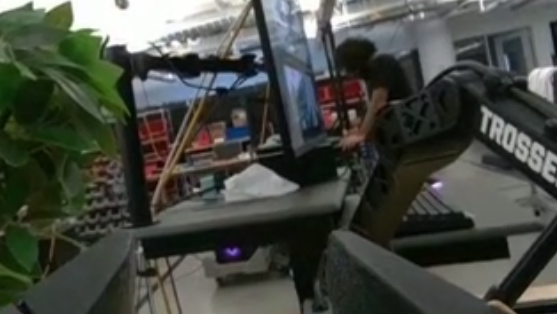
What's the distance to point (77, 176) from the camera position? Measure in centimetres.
Somewhere near 29.5 cm.

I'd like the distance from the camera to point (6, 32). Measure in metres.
I'd say 0.271 m.

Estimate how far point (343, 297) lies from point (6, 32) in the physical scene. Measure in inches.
9.5 in

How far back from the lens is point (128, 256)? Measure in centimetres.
Point (128, 256) sits about 9.0 cm away.

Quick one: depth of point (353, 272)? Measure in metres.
The camera is 0.095 m from point (353, 272).

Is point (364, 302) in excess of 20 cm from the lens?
No

